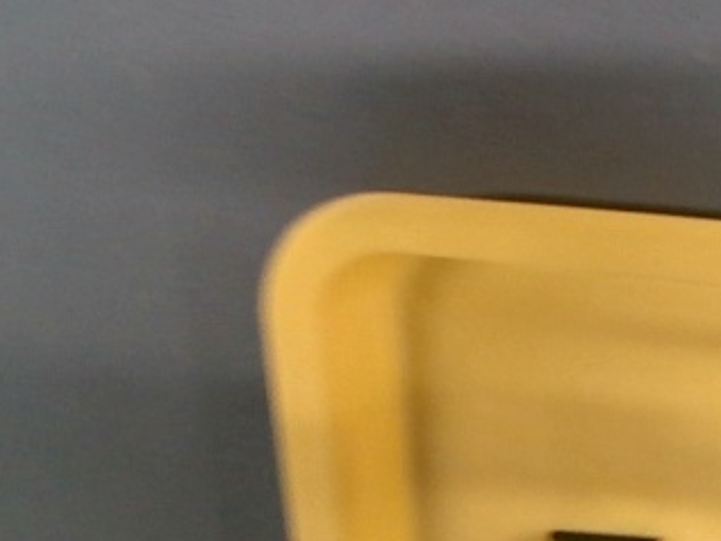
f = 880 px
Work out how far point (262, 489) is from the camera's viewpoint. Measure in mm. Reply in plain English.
Depth: 296 mm.
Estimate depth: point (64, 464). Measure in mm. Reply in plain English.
Estimated at 332 mm.
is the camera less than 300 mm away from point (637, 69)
yes
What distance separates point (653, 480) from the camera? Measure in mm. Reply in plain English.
230 mm from the camera.
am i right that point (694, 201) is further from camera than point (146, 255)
no
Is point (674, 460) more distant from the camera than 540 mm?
no
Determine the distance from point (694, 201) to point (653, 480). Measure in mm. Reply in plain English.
Roughly 80 mm.
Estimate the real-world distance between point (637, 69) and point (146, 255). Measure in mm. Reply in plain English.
That's roughly 158 mm.
